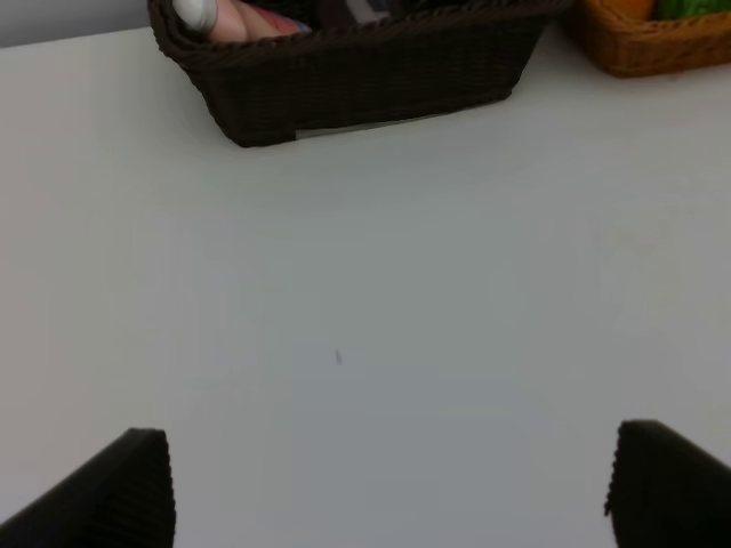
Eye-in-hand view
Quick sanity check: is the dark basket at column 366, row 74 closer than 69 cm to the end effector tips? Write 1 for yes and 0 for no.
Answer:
1
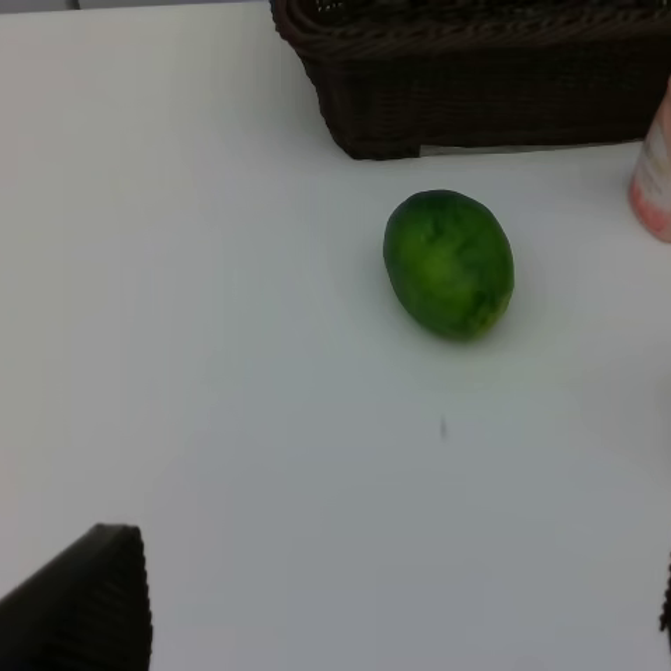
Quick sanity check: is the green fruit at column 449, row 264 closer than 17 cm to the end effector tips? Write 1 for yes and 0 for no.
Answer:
0
